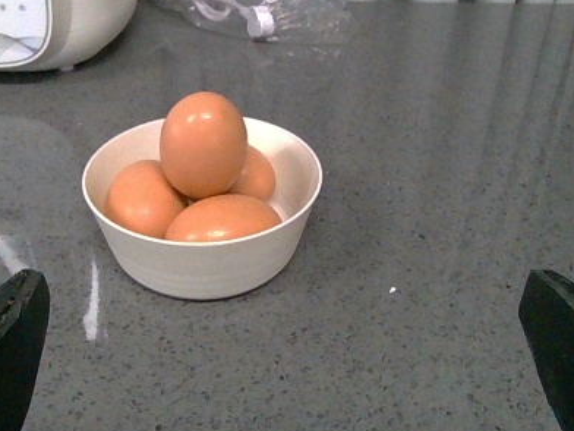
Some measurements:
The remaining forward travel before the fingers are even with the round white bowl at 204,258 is 4.6 in.
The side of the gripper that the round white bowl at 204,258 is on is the left.
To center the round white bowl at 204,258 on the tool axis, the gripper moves 0.7 in to the left and 3.7 in down.
